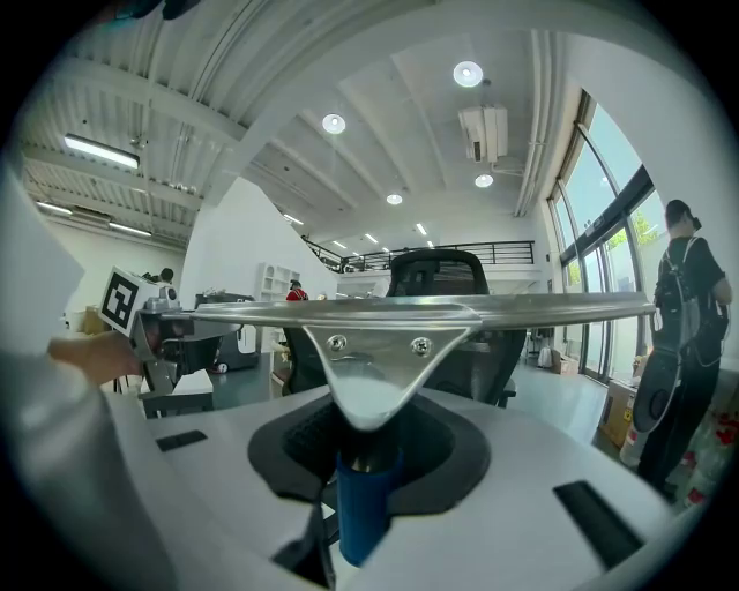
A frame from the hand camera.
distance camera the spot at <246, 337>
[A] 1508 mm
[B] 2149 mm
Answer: [B]
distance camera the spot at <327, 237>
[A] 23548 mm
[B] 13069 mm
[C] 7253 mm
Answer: [C]
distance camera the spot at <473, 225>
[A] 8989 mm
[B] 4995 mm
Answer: [B]
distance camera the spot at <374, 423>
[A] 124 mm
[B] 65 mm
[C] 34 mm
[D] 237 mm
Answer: [B]
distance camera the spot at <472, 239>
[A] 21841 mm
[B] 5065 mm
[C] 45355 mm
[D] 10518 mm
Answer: [B]
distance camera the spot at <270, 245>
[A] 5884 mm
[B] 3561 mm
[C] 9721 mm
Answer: [B]
